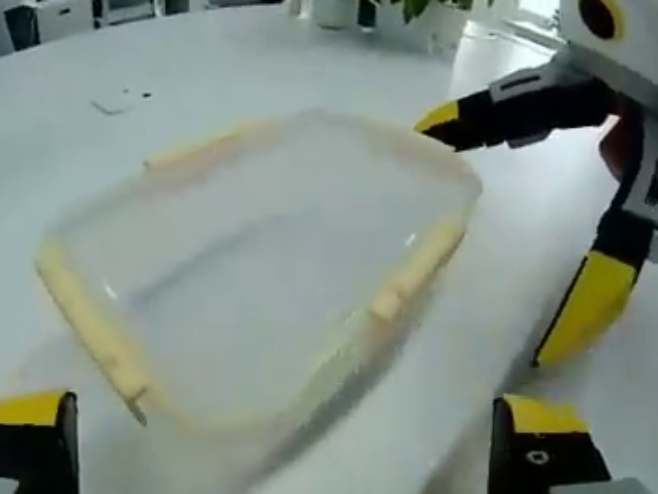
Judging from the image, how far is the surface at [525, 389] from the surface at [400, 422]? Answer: 7.0 cm
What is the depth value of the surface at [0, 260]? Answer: 18.5 cm
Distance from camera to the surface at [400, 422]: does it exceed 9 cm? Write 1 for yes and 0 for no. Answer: 1
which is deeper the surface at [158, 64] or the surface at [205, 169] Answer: the surface at [158, 64]
